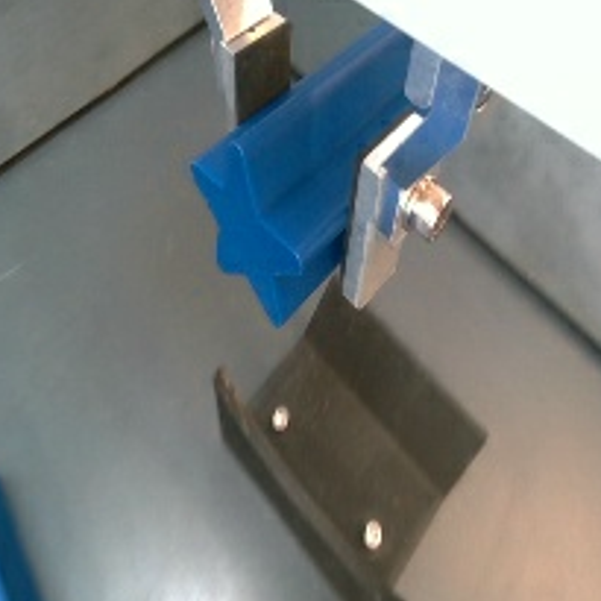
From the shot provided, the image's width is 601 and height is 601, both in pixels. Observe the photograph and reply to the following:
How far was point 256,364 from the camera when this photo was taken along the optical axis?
0.317 meters

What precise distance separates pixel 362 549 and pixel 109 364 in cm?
18.7

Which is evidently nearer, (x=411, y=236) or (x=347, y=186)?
(x=347, y=186)

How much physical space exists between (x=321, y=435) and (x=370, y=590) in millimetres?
94

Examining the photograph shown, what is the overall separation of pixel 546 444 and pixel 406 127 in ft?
0.883

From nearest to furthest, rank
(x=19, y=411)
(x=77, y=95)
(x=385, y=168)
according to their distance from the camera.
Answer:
1. (x=385, y=168)
2. (x=19, y=411)
3. (x=77, y=95)

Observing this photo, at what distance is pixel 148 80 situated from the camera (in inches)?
16.51

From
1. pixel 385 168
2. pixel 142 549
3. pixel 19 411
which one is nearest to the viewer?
pixel 385 168

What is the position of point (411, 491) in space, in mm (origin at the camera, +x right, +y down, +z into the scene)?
(69, 88, 284)

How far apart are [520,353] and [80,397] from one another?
309 millimetres

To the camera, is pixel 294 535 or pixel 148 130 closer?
pixel 294 535

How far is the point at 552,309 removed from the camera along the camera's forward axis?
351 mm

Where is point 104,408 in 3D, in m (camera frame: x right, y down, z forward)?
(-0.129, 0.054, 0.295)

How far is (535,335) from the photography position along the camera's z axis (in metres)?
0.345

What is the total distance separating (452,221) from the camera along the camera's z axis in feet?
1.257

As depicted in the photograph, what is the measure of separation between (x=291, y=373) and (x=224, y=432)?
5.5 centimetres

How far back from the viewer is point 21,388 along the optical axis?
295 millimetres

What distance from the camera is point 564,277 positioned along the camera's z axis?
343mm

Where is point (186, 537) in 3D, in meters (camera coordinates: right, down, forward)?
(-0.068, 0.107, 0.269)

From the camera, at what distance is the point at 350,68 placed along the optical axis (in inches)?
5.40

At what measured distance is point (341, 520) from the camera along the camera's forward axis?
0.899 ft

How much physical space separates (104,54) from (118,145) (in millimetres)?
65

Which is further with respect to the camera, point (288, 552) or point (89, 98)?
point (89, 98)
